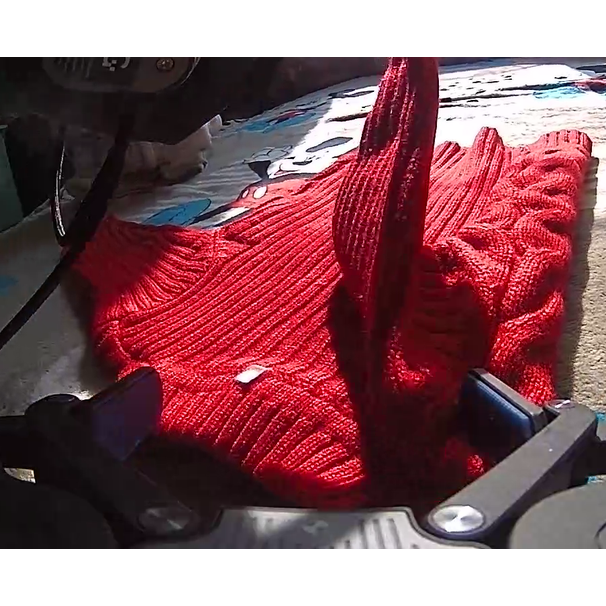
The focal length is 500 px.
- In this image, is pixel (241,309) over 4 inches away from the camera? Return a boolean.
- true
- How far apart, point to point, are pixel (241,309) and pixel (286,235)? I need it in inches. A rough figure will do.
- 3 inches
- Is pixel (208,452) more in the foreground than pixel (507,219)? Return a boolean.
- true
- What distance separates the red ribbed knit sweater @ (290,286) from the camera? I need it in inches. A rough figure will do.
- 10 inches
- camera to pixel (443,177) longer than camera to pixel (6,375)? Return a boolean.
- true
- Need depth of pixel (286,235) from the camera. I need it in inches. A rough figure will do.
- 12 inches
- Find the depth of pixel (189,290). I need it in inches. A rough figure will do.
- 11 inches
